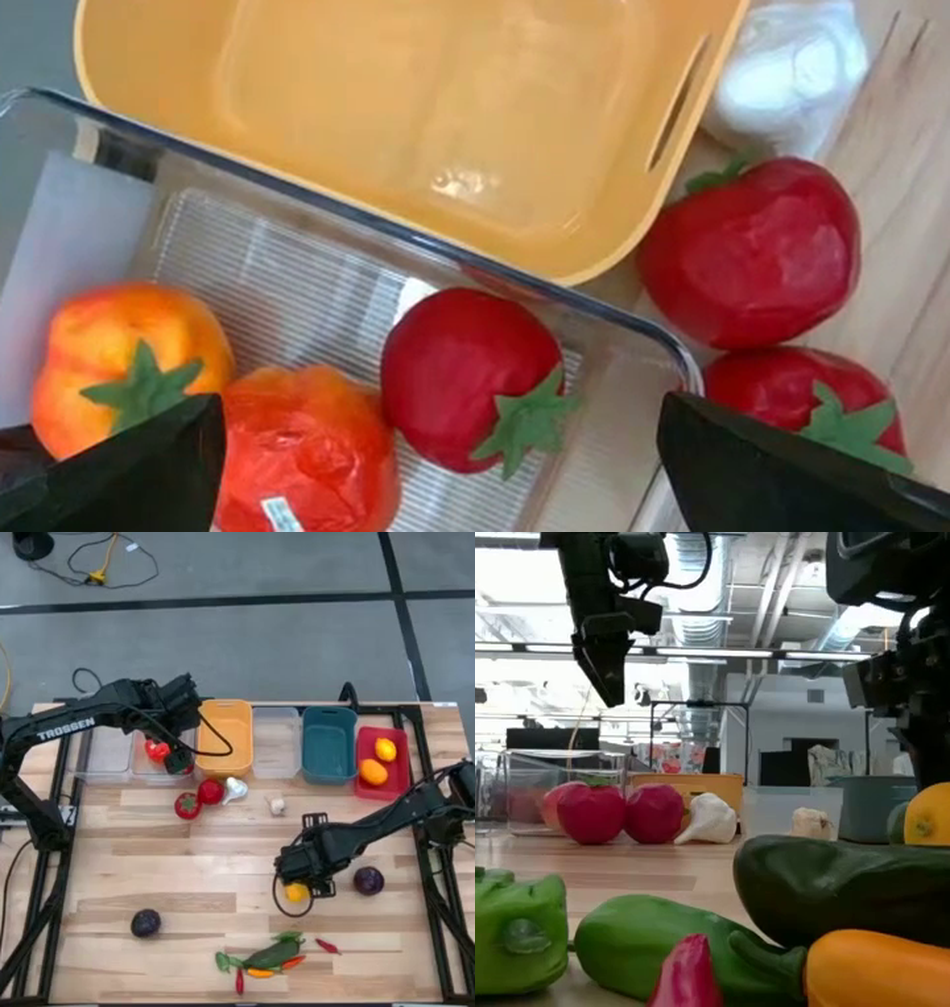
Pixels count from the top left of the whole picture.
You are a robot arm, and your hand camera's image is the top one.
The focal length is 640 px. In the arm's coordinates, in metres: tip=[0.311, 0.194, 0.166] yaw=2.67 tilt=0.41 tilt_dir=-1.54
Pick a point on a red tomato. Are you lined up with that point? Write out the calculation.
Red tomato: at (473, 380)
Spot straight below the gripper: (479, 375)
Error right in the image ≈ -0.002 m
Error up in the image ≈ -0.001 m
Image right, in the arm's axes = (cos(yaw), sin(yaw)) = (cos(2.67), sin(2.67)) = (-0.891, 0.454)
Image up, in the arm's axes = (-sin(yaw), cos(yaw)) = (-0.454, -0.891)
Move = error right × image right + error up × image up = -0.002 × (-0.891, 0.454) + (-0.001) × (-0.454, -0.891) = (0.002, 0.000) m
New position = tip + move = (0.311, 0.194) + (0.002, 0.000) = (0.313, 0.194) m
Length of the move = √(0.002² + 0.000²) = 0.002 m
Lined up (within 0.02 m)? 0.002 < 0.02, so yes
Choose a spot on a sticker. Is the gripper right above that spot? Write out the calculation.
Sticker: at (282, 517)
Spot straight below the gripper: (479, 375)
Error right in the image ≈ -0.070 m
Error up in the image ≈ -0.052 m
Image right, in the arm's axes = (cos(yaw), sin(yaw)) = (cos(2.67), sin(2.67)) = (-0.891, 0.454)
Image up, in the arm's axes = (-sin(yaw), cos(yaw)) = (-0.454, -0.891)
Move = error right × image right + error up × image up = -0.070 × (-0.891, 0.454) + (-0.052) × (-0.454, -0.891) = (0.086, 0.015) m
New position = tip + move = (0.311, 0.194) + (0.086, 0.015) = (0.397, 0.209) m
Length of the move = √(0.086² + 0.015²) = 0.087 m
Lined up (within 0.02 m)? 0.087 ≥ 0.02, so no
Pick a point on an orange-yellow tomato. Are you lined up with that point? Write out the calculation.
Orange-yellow tomato: at (112, 357)
Spot straight below the gripper: (479, 375)
Error right in the image ≈ -0.131 m
Error up in the image ≈ 0.006 m
Image right, in the arm's axes = (cos(yaw), sin(yaw)) = (cos(2.67), sin(2.67)) = (-0.891, 0.454)
Image up, in the arm's axes = (-sin(yaw), cos(yaw)) = (-0.454, -0.891)
Move = error right × image right + error up × image up = -0.131 × (-0.891, 0.454) + 0.006 × (-0.454, -0.891) = (0.114, -0.065) m
New position = tip + move = (0.311, 0.194) + (0.114, -0.065) = (0.425, 0.129) m
Length of the move = √(0.114² + (-0.065)²) = 0.131 m
Lined up (within 0.02 m)? 0.131 ≥ 0.02, so no
